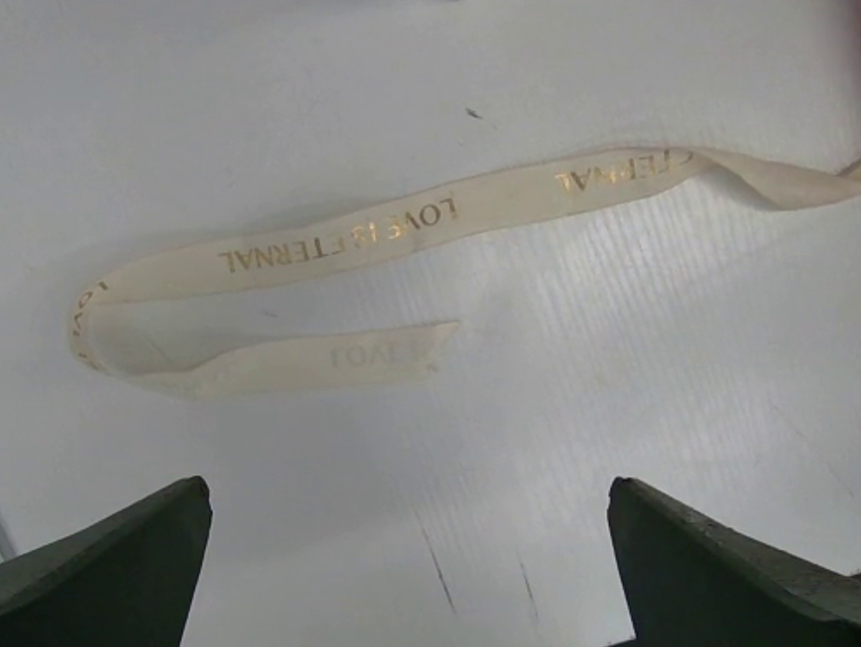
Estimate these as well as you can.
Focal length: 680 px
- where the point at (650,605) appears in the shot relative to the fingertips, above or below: below
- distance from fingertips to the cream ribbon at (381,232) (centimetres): 19
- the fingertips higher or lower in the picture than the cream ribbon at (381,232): lower
